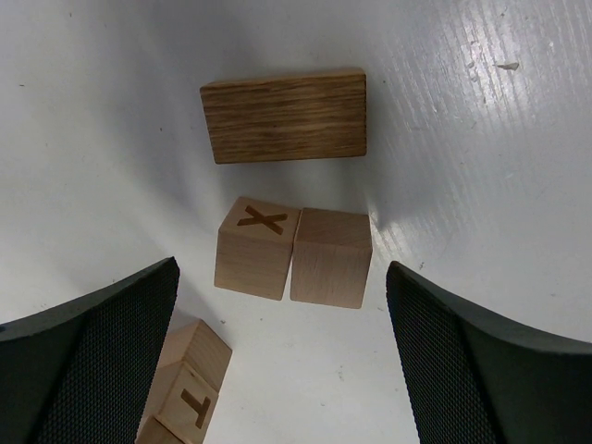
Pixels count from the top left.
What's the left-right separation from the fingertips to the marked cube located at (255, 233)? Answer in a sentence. The horizontal offset in the image from the tool tip to the marked cube located at (255, 233) is 0.9 cm left.
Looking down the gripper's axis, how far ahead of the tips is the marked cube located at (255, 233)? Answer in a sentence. The approach-axis offset between the TCP and the marked cube located at (255, 233) is 0.6 cm.
